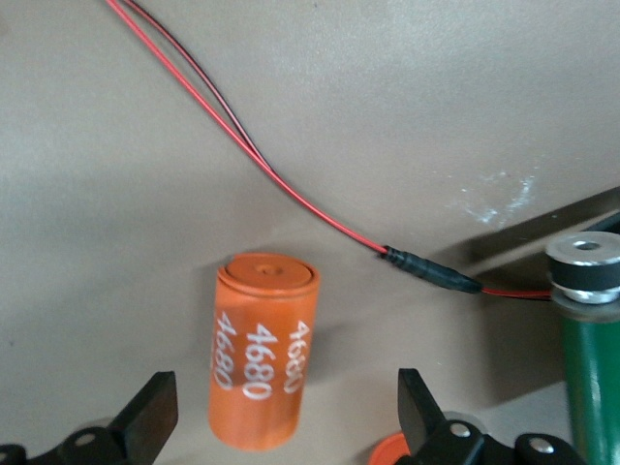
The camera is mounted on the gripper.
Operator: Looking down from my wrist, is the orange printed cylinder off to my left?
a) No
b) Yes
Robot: b
